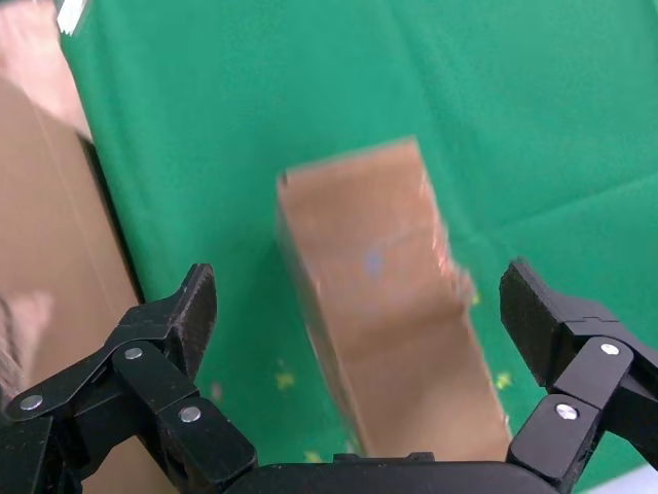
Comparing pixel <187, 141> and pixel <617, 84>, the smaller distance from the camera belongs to pixel <187, 141>.
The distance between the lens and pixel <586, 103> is 42.7 centimeters.
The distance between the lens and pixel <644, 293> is 43.8 centimeters.
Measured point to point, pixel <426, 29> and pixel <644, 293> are 33.2 centimeters apart.
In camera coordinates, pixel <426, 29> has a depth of 40.2 centimeters.
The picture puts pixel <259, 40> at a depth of 38.1 centimeters.
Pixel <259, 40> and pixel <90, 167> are 17.4 centimeters apart.
